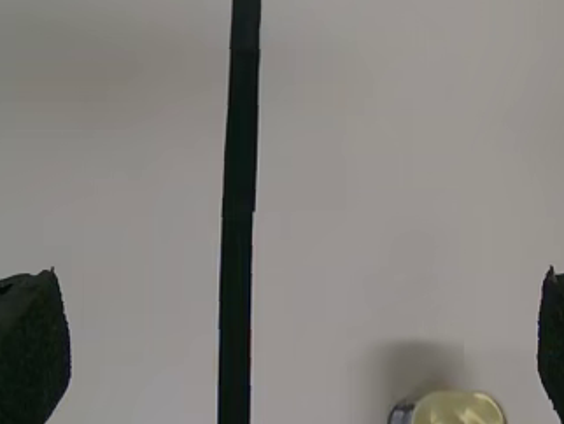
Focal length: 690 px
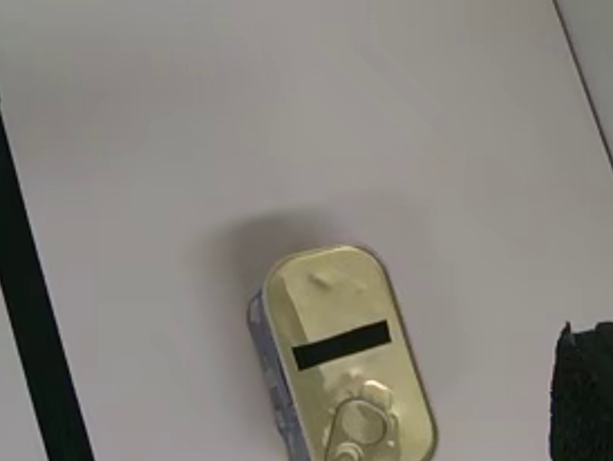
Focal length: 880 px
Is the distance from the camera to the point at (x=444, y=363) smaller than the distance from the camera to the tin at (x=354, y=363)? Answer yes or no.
No
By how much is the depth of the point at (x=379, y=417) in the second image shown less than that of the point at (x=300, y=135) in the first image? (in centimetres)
8.0
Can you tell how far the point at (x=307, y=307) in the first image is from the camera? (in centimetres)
40.9
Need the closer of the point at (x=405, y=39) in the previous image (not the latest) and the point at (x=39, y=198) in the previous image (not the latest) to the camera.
point at (x=39, y=198) in the previous image (not the latest)
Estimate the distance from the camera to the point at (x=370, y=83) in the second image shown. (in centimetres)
45.1
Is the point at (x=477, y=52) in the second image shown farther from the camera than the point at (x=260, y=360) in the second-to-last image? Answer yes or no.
Yes
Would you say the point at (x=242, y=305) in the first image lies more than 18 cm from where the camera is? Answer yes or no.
Yes
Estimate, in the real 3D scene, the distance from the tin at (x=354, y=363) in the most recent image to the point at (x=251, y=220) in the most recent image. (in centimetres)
9.1
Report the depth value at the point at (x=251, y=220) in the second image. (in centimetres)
41.4
